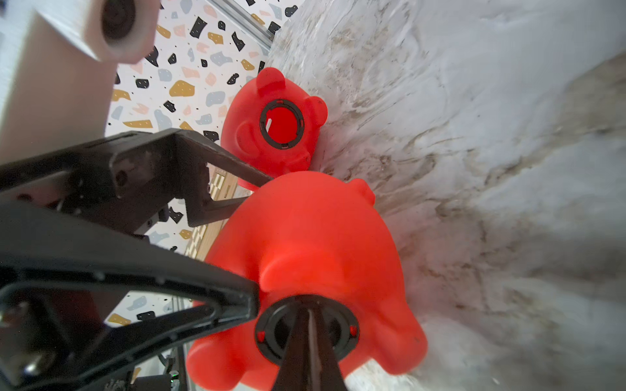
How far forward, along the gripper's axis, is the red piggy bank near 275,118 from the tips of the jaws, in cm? 16
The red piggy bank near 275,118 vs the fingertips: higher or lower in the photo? higher
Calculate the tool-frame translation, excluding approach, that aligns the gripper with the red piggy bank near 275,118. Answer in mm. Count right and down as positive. -35, -53
